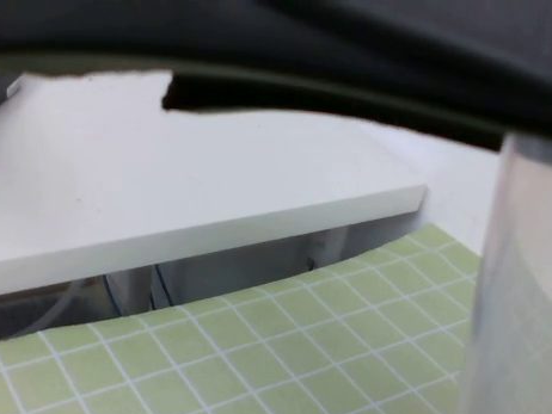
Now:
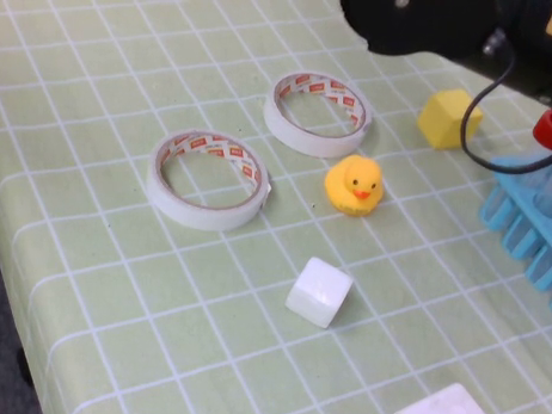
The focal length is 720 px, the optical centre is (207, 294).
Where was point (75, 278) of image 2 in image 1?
out of view
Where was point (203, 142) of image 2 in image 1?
out of view
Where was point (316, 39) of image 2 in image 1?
[314, 407]
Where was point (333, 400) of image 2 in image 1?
out of view
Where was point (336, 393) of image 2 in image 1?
out of view
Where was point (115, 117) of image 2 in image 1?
out of view
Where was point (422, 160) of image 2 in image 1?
out of view
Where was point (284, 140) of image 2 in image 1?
out of view
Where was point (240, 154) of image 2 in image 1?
out of view
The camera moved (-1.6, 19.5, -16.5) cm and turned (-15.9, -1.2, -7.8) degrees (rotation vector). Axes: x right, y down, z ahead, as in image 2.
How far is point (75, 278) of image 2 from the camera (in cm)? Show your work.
In image 1: out of view, so can't triangulate
Estimated depth ~ 50.1 cm
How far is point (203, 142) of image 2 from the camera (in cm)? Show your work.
In image 1: out of view, so can't triangulate
Estimated depth ~ 59.2 cm
